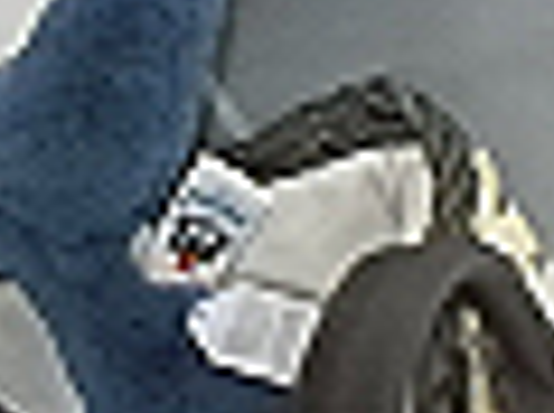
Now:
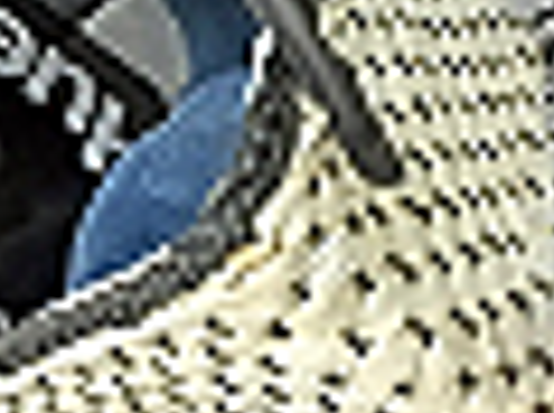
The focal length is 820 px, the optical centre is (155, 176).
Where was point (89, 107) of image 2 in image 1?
out of view
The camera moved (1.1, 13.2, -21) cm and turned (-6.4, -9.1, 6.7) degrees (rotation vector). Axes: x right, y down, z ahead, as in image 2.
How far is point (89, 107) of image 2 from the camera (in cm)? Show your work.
Same point in image 1: out of view, so can't triangulate
Depth: about 51.5 cm
